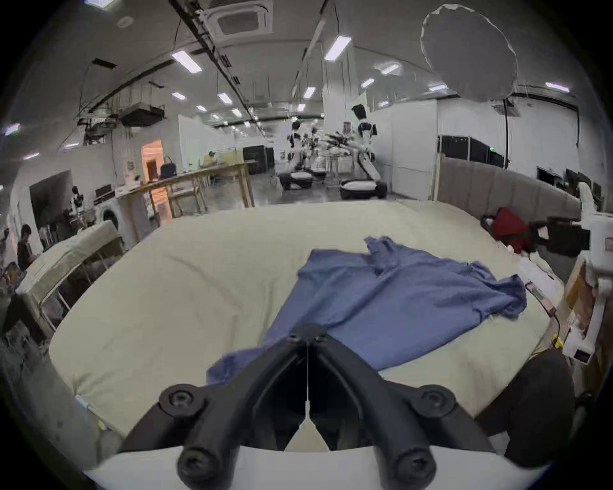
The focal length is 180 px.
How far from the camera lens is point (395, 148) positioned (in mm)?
2776

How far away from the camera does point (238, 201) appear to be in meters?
3.404

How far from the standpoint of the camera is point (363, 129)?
6.666 feet

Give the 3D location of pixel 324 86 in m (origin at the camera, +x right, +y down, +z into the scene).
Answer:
(0.569, -5.143, 4.344)

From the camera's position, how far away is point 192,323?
1.014 feet

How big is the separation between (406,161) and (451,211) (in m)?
2.249

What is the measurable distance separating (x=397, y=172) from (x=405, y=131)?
0.772 m

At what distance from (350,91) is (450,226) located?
19.889 feet

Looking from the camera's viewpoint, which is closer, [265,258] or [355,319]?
[355,319]

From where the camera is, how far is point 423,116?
1.949 meters

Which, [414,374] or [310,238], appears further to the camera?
[310,238]

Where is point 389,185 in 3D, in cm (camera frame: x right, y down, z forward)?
(161.5, -118.5, 318.6)

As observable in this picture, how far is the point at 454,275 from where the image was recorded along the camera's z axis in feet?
1.206

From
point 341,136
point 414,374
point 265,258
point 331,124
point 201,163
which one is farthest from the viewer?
point 201,163

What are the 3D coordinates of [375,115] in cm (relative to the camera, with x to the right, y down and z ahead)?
(141.5, -268.5, 294.2)

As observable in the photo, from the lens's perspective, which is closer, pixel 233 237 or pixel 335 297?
pixel 335 297

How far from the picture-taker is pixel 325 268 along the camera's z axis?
446 millimetres

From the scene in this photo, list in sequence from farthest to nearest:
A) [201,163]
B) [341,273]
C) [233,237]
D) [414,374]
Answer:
[201,163], [233,237], [341,273], [414,374]

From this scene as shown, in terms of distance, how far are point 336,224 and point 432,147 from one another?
256.5 centimetres

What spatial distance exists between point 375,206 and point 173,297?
3.362ft

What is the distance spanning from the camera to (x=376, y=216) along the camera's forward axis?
83.9 cm

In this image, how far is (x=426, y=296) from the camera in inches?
13.10

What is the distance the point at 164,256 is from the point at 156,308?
31.9cm
